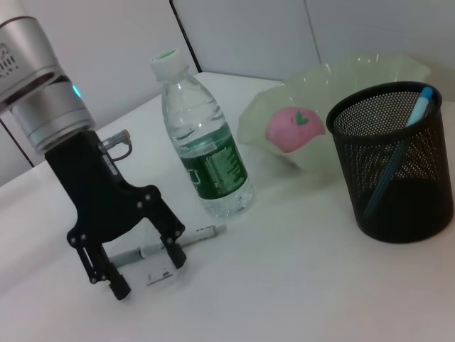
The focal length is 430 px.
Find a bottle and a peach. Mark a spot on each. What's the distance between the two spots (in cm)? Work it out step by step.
Bottle: pixel (202, 157), depth ≈ 42.2 cm
Peach: pixel (292, 130), depth ≈ 47.3 cm
Offset across the image ≈ 10.1 cm
Depth offset = 47.3 − 42.2 = 5.1 cm
Total distance = √(offset across the image² + depth offset²) = √(10.1² + 5.1²) = 11.3 cm
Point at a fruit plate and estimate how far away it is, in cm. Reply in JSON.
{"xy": [370, 74], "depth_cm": 54.4}
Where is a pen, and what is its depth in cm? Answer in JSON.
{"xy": [152, 250], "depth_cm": 45.5}
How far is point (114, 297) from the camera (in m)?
0.425
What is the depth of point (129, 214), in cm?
35.7
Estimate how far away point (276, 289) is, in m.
0.358
